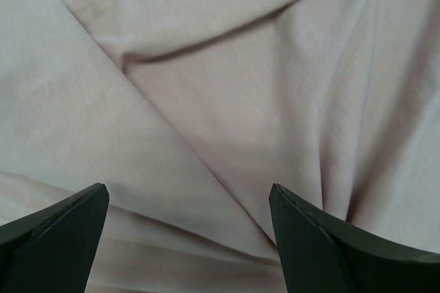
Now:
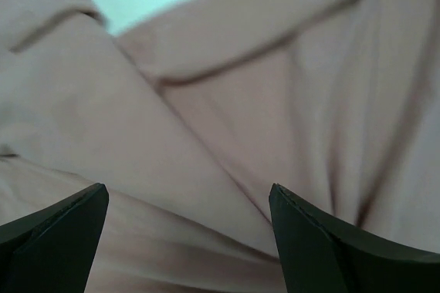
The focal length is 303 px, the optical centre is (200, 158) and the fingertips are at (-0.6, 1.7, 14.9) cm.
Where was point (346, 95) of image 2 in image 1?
[341, 81]
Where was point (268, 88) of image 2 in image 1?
[254, 68]
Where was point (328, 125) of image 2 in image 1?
[322, 114]
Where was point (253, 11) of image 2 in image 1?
out of view
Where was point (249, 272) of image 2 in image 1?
[230, 274]
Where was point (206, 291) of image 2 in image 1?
out of view
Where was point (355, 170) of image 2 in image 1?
[349, 164]
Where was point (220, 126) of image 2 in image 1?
[198, 112]
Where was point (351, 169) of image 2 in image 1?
[345, 163]
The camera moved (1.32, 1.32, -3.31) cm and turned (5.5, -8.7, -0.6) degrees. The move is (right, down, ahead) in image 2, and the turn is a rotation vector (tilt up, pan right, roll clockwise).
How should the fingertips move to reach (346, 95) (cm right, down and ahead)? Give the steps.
In image 1: (341, 81)
Lens distortion: small
Corrected for the turn = (341, 81) rotated by (-5.5, 8.7, 0.6) degrees = (399, 108)
Shift in x = 399 - 346 = 53 px
Pixels from centre = 399 - 200 = 199 px
Depth = (focal length * move right - pixels from centre * move ahead) / shift = (303 * 1.32 - 199 * (-3.31)) / 53 = (399.96 - (-658.69)) / 53 = 1058.65 / 53 = 20.0 cm
Right of the camera = (x - centre x) * depth / focal length = (346 - 200) * 20.0 / 303 = 9.6 cm
Down from the camera = (y - centre y) * depth / focal length = (95 - 158) * 20.0 / 303 = -4.2 cm
Offset = (right, down, depth) - fingertips = (9.6, -4.2, 20.0) - (-0.6, 1.7, 14.9) = (10.2, -5.9, 5.1) cm
If I closed now, would that point be between the fingertips? no
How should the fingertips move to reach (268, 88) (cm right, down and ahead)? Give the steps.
In image 1: (254, 68)
Lens distortion: small
Corrected for the turn = (254, 68) rotated by (-5.5, 8.7, 0.6) degrees = (302, 97)
Shift in x = 302 - 268 = 34 px
Pixels from centre = 302 - 200 = 102 px
Depth = (focal length * move right - pixels from centre * move ahead) / shift = (303 * 1.32 - 102 * (-3.31)) / 34 = (399.96 - (-337.62)) / 34 = 737.58 / 34 = 21.7 cm
Right of the camera = (x - centre x) * depth / focal length = (268 - 200) * 21.7 / 303 = 4.9 cm
Down from the camera = (y - centre y) * depth / focal length = (88 - 158) * 21.7 / 303 = -5.0 cm
Offset = (right, down, depth) - fingertips = (4.9, -5.0, 21.7) - (-0.6, 1.7, 14.9) = (5.5, -6.7, 6.8) cm
If I closed now, would that point be between the fingertips? no
